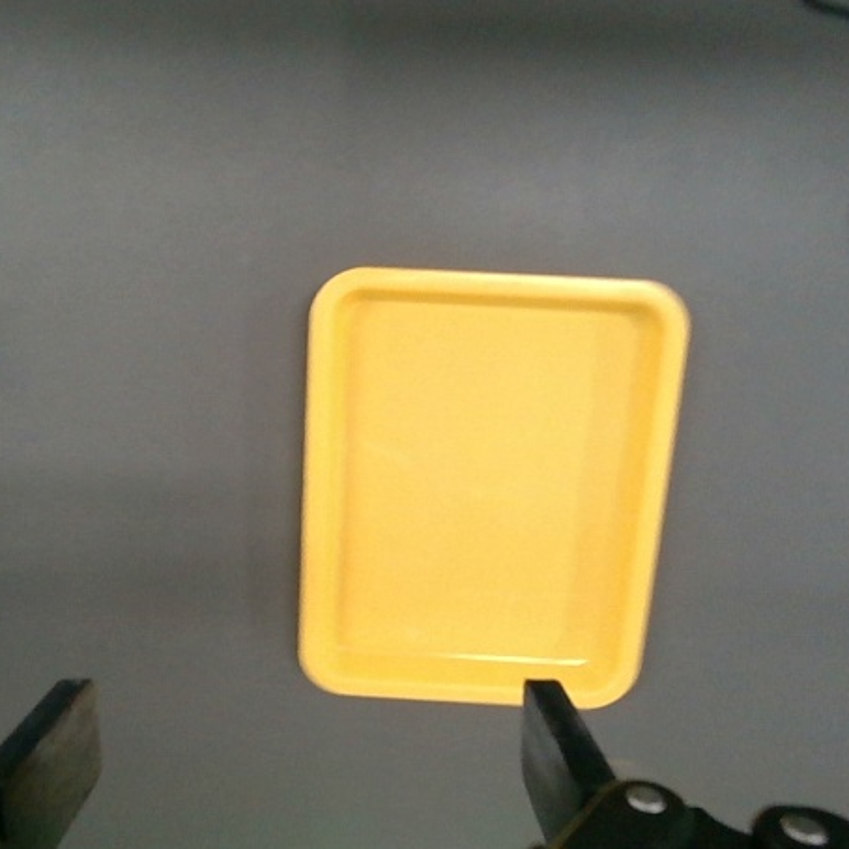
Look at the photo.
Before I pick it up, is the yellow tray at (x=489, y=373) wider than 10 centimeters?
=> yes
